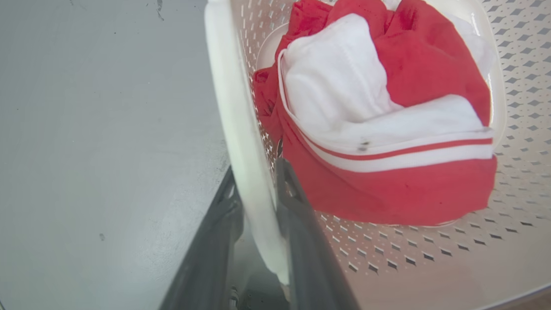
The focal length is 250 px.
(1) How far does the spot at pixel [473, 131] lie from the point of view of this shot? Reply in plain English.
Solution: Relative to the camera, the spot at pixel [473, 131] sits at a depth of 143 mm.
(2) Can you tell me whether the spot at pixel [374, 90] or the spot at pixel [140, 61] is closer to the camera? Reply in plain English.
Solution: Weighing the spot at pixel [374, 90] against the spot at pixel [140, 61] for camera distance, the nearer is the spot at pixel [374, 90].
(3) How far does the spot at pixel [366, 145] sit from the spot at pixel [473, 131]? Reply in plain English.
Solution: The straight-line distance between the spot at pixel [473, 131] and the spot at pixel [366, 145] is 61 mm.
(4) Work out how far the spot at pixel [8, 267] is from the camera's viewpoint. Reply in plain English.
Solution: The spot at pixel [8, 267] appears at a camera distance of 402 mm.
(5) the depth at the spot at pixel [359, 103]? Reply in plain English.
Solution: The distance between the lens and the spot at pixel [359, 103] is 163 mm.
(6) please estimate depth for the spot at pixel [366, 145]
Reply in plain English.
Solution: Measured from the camera, the spot at pixel [366, 145] is 153 mm away.
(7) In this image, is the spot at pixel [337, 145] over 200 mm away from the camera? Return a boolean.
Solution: False
